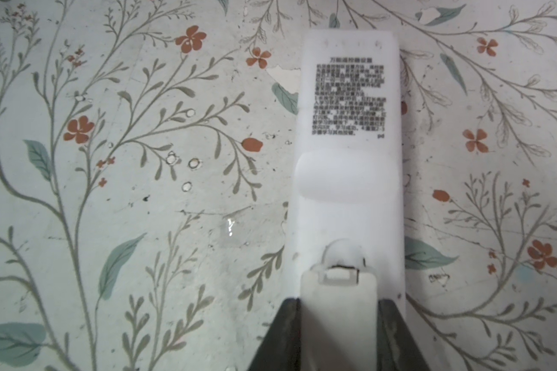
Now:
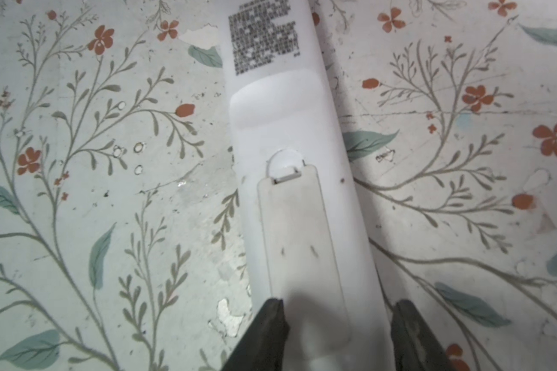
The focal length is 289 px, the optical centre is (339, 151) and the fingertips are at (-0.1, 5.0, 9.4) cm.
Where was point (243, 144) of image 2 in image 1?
[303, 215]
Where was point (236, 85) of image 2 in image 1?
[309, 145]
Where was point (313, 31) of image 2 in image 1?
[398, 119]
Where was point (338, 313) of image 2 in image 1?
out of view
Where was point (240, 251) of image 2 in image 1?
[265, 319]
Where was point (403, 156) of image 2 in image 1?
[456, 286]
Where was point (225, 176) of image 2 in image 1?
[272, 231]
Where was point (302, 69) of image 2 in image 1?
[382, 155]
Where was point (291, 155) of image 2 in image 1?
[352, 248]
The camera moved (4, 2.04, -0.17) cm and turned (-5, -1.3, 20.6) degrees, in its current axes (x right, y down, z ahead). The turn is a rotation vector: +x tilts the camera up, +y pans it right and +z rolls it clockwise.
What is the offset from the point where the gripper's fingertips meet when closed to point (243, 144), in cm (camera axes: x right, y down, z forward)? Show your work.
In image 1: (303, 215)
Lens distortion: small
Without the rotation = (303, 215) rotated by (5, 1.3, -20.6) degrees = (330, 197)
Parallax in x = 330 − 243 = 87 px
Pixels from centre = 330 − 339 = -9 px
Depth = (focal length × move right − pixels from centre × move ahead) / parallax = (289 × 4 − (-9) × (-0.17)) / 87 = (1156 − 1.53) / 87 = 1154.47 / 87 = 13.3 cm
Right of the camera = (x − centre x) × depth / focal length = (243 − 339) × 13.3 / 289 = -4.4 cm
Down from the camera = (y − centre y) × depth / focal length = (144 − 151) × 13.3 / 289 = -0.3 cm
Offset = (right, down, depth) − fingertips = (-4.4, -0.3, 13.3) − (-0.1, 5.0, 9.4) = (-4.3, -5.3, 3.9) cm
Between the fingers? no
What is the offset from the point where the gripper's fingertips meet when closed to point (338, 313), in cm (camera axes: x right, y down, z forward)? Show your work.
In image 1: out of view, so can't triangulate
Depth ≈ 9.9 cm
Right of the camera ≈ 0.0 cm
Down from the camera ≈ 5.2 cm
Offset = (right, down, depth) − fingertips = (0.0, 5.2, 9.9) − (-0.1, 5.0, 9.4) = (0.1, 0.2, 0.5) cm
Between the fingers? yes
